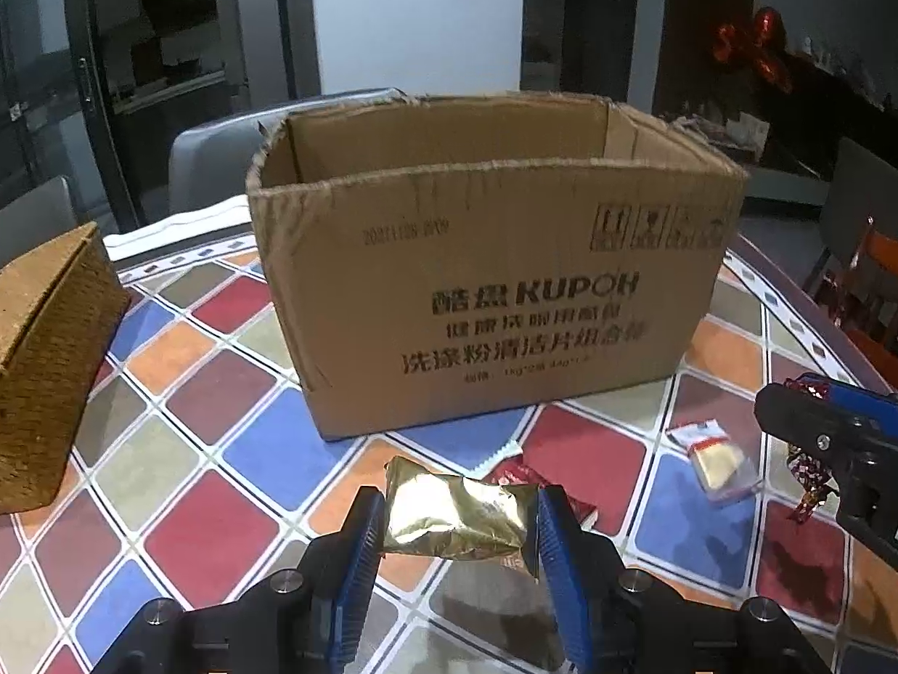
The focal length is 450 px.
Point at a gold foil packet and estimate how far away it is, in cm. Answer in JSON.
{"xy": [454, 519], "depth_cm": 10.9}
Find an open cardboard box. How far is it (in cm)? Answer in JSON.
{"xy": [494, 283], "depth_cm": 18.8}
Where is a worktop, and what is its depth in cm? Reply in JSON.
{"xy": [189, 472], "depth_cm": 23.0}
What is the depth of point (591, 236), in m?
0.18
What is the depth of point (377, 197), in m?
0.15
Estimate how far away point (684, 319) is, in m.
0.23
